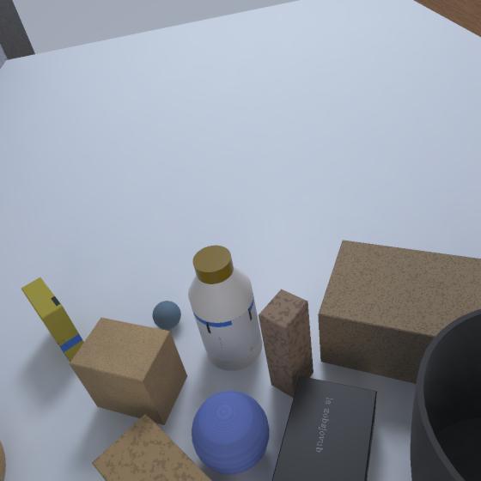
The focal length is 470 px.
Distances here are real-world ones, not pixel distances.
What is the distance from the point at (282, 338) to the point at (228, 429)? Around 3 in.
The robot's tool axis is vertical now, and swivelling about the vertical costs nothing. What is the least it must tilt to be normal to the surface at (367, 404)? Around 0°.
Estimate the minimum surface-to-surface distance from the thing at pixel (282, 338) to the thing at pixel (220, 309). Around 1 in.
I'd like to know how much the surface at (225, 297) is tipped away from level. Around 59°.
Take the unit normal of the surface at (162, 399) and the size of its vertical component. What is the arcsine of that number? Around 0°.
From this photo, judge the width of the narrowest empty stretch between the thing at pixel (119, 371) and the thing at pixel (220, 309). Around 1 in.
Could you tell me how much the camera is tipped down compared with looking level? Around 40°.
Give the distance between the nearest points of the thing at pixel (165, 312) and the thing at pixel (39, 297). Around 3 in.
